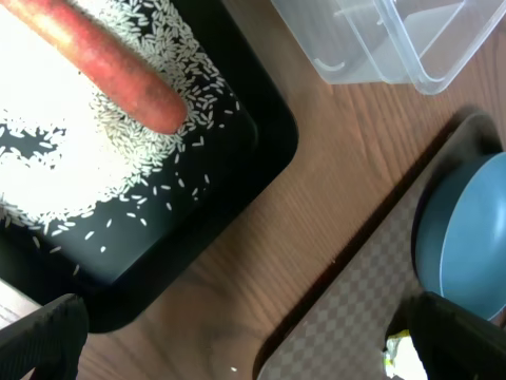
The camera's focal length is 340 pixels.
1. Because of the carrot, which side of the frame is the safe lane, right or left?
right
2. Facing the same way as the lens, would the pale blue bowl at <482, 215> be off to your left or right?
right
3. Gripper yanks the carrot sideways, camera view: which way does it go, left or right?
right
